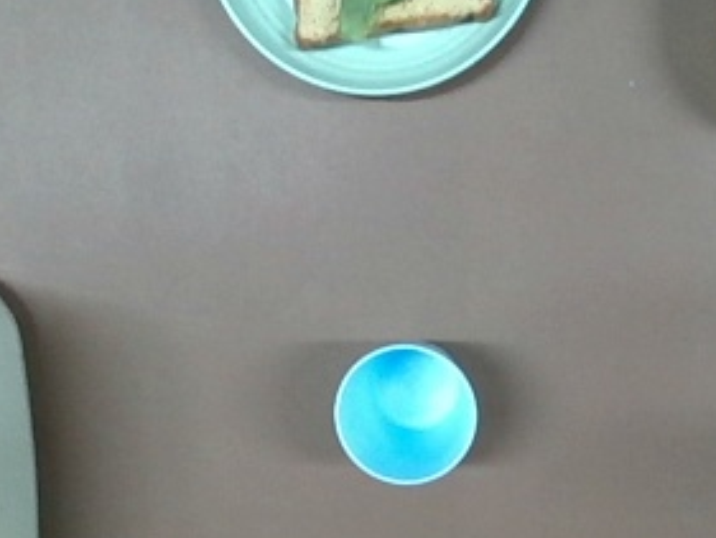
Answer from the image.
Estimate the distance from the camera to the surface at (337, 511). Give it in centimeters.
62.7
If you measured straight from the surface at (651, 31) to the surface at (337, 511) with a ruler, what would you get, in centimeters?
35.1
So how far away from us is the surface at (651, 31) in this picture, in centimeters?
57.9
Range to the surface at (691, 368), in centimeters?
59.1
